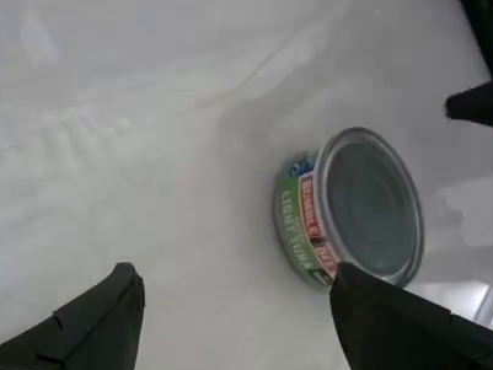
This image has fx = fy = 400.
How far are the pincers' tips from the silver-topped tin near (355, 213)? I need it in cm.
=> 11.1 centimeters
